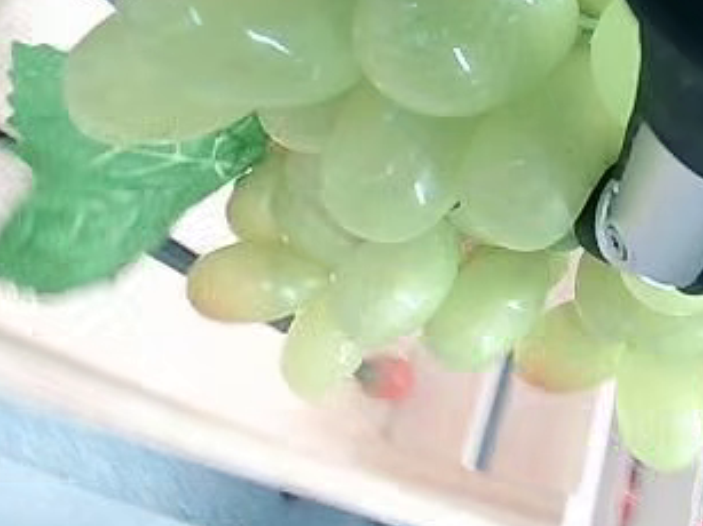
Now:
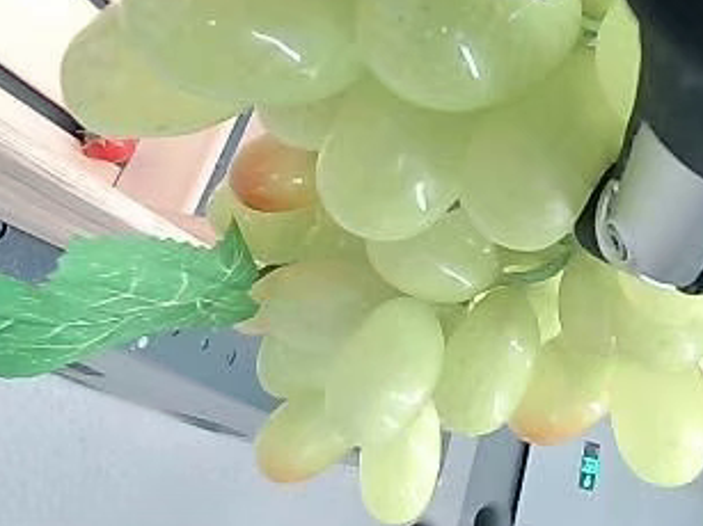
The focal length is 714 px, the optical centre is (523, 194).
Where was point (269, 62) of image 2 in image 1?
moved
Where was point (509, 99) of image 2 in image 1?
moved
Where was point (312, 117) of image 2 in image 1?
moved
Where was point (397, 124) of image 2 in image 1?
moved
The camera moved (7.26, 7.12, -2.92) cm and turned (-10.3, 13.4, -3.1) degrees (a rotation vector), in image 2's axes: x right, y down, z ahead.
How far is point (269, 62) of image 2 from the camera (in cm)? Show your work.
Same point in image 1: it moved, so can't triangulate
Estimated depth ~ 10.2 cm
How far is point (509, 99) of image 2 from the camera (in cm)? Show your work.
Same point in image 1: it moved, so can't triangulate
Estimated depth ~ 10.6 cm
